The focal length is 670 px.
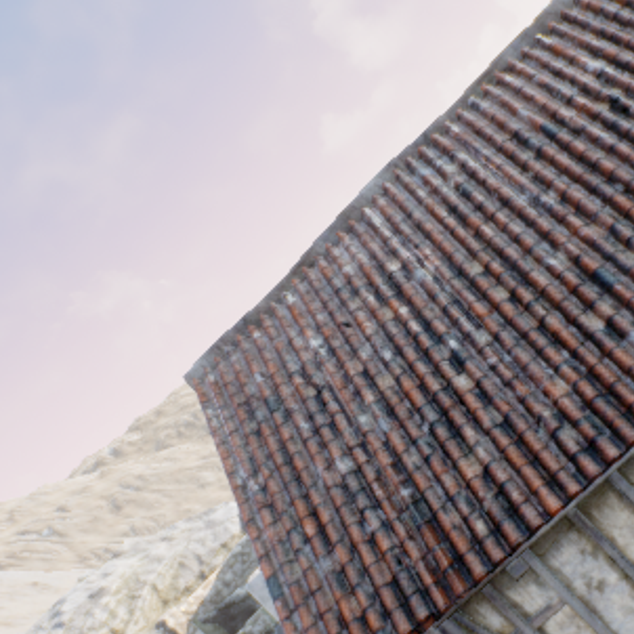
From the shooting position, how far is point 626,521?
4.62 m

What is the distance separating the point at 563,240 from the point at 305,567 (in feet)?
11.9

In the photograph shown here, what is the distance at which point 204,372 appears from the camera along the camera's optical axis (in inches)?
321

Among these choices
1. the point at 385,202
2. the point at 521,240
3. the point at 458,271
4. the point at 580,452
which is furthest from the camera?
the point at 385,202

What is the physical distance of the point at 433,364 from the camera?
597 cm

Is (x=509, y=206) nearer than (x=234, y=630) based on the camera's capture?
Yes

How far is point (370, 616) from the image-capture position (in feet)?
16.8

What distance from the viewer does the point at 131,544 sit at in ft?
121

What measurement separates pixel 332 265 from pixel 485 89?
8.29 ft

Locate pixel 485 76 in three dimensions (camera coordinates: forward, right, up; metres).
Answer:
(7.30, 1.88, 2.59)

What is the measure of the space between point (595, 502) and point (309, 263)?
4.30 meters

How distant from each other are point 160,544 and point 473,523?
106ft

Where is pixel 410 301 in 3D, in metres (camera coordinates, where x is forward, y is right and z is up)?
(6.51, 0.94, 0.14)

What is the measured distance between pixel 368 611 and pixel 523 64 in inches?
225

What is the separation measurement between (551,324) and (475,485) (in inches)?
57.3

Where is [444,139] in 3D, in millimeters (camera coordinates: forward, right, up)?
(7344, 1425, 1912)

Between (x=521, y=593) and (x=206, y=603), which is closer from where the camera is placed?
(x=521, y=593)

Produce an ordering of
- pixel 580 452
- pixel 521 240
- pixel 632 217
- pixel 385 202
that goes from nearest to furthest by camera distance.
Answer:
1. pixel 580 452
2. pixel 632 217
3. pixel 521 240
4. pixel 385 202

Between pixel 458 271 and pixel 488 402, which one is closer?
pixel 488 402

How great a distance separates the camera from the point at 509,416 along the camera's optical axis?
203 inches

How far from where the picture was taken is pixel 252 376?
24.9ft

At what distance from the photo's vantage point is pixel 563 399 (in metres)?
4.90

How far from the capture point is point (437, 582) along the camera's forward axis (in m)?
4.93
